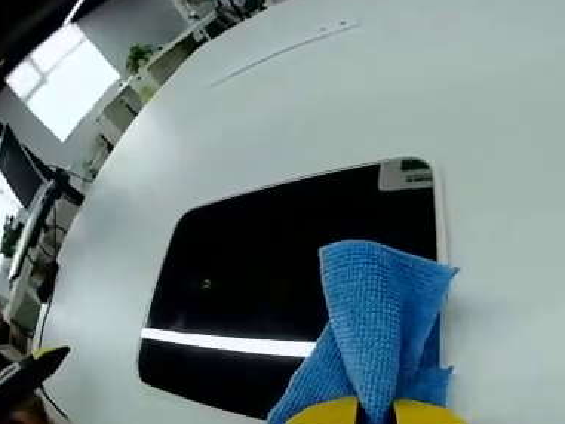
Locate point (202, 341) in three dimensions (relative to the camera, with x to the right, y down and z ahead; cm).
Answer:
(-5.7, 8.3, 19.2)

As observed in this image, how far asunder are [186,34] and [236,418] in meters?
3.873

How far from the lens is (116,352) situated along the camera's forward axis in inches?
10.07

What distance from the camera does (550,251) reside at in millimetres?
111

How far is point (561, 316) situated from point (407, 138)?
0.154 meters

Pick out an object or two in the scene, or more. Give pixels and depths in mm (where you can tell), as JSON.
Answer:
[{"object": "blue cloth", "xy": [374, 313], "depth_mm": 100}, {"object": "mirror", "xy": [267, 291]}]

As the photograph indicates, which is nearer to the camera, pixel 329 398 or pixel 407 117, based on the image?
pixel 329 398

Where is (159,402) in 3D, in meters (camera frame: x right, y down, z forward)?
(-0.102, 0.135, 0.191)

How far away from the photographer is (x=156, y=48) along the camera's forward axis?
392.6cm

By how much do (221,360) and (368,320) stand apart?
0.376 feet

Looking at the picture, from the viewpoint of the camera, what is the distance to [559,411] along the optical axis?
2.74 inches

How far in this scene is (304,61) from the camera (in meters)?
0.393

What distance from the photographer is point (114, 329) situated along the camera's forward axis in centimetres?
27.7

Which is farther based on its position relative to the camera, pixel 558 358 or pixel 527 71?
pixel 527 71

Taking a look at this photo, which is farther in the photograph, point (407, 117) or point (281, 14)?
point (281, 14)

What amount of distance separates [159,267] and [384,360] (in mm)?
243

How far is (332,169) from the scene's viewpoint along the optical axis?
8.50 inches

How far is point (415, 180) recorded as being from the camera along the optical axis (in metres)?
0.172
